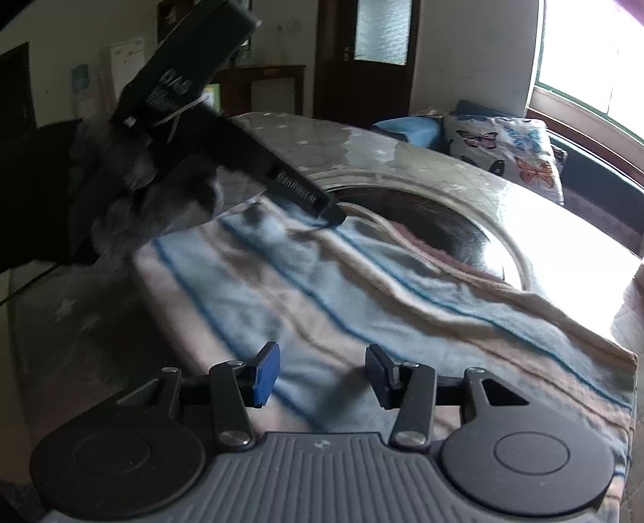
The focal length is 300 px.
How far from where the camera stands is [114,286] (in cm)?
21.2

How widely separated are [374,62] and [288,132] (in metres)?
1.936

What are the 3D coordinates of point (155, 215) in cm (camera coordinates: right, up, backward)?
(-10.1, 3.8, -15.8)

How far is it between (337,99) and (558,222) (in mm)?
2350

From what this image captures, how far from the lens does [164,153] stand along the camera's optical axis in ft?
0.445

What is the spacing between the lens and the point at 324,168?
0.409 metres

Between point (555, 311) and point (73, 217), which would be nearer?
point (73, 217)

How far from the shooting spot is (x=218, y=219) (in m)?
0.260

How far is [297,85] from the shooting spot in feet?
7.085

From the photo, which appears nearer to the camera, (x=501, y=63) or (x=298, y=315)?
(x=298, y=315)

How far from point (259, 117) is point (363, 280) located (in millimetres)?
634

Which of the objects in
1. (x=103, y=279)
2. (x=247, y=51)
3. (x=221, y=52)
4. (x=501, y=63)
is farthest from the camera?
(x=247, y=51)

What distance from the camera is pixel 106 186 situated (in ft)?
0.399

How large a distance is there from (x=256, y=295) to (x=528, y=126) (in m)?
1.654

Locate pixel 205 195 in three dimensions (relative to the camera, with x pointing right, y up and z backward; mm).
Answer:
(-73, 52, -174)

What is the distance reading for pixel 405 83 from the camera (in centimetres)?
169.0

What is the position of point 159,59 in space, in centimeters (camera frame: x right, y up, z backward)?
(-7.9, 10.7, -10.1)

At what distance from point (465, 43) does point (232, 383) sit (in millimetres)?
2096

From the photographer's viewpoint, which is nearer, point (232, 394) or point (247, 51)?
point (232, 394)

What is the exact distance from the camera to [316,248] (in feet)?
0.790

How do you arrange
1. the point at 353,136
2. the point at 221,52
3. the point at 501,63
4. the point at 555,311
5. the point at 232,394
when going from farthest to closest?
the point at 501,63
the point at 353,136
the point at 555,311
the point at 221,52
the point at 232,394

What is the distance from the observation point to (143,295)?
19.3 centimetres

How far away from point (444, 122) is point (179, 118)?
5.356 ft
